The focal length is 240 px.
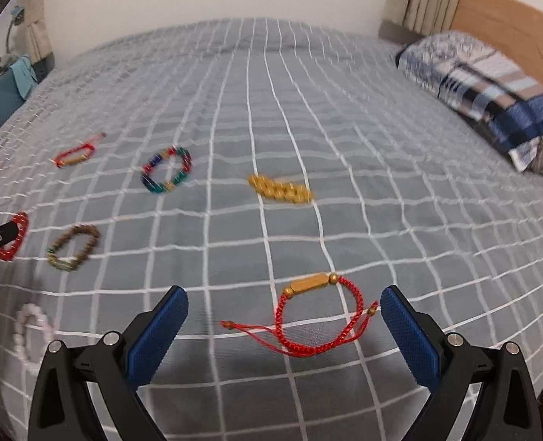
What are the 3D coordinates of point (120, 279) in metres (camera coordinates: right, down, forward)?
(-0.123, 0.047, 0.160)

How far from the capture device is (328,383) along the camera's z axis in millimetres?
124

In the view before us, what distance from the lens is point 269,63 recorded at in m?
0.542

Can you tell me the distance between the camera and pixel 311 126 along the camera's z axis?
0.306 meters

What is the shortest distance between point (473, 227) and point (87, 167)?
1.601 feet

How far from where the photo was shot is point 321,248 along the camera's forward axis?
0.193 meters

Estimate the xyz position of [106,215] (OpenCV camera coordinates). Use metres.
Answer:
(-0.165, -0.006, 0.195)

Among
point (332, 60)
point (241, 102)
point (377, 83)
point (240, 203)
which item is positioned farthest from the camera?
point (332, 60)

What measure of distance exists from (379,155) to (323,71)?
0.410 m

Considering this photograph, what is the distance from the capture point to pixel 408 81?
0.590 metres

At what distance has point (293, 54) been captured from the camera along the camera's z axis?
61.2 cm

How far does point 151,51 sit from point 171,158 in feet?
2.427

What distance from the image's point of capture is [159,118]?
12.38 inches

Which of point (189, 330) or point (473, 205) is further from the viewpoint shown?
point (473, 205)

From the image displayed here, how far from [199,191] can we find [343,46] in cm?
84.2

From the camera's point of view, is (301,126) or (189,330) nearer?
(189,330)

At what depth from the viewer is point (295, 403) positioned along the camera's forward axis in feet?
0.379

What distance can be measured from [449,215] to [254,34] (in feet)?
2.734

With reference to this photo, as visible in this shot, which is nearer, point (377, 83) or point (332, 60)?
point (377, 83)

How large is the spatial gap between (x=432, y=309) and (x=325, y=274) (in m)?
0.101

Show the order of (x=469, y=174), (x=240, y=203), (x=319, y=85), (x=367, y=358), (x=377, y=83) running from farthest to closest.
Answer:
1. (x=377, y=83)
2. (x=319, y=85)
3. (x=469, y=174)
4. (x=240, y=203)
5. (x=367, y=358)

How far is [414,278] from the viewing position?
174 millimetres

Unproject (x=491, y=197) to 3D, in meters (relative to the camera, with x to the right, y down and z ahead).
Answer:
(0.316, -0.035, 0.231)
